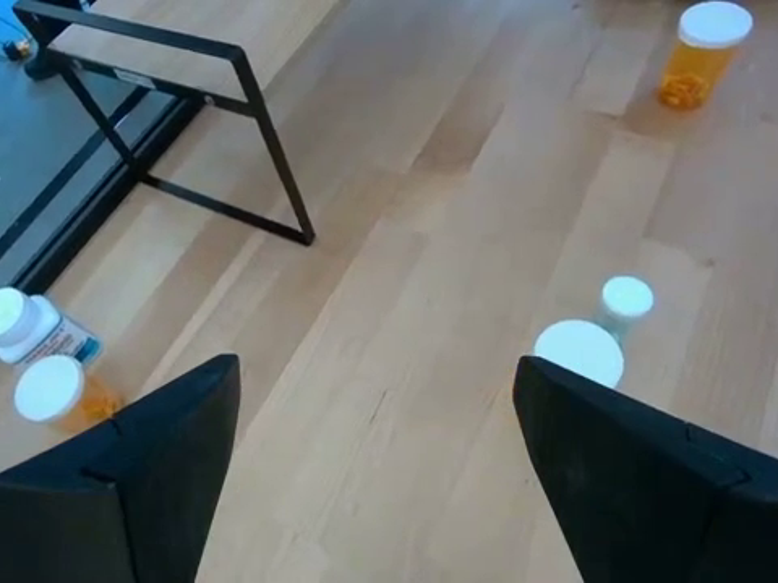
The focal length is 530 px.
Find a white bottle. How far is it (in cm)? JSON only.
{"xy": [20, 324], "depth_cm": 35.7}
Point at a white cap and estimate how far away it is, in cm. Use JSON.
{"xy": [715, 26], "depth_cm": 37.8}
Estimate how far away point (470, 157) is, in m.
0.449
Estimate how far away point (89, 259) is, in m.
0.479
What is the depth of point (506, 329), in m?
0.368
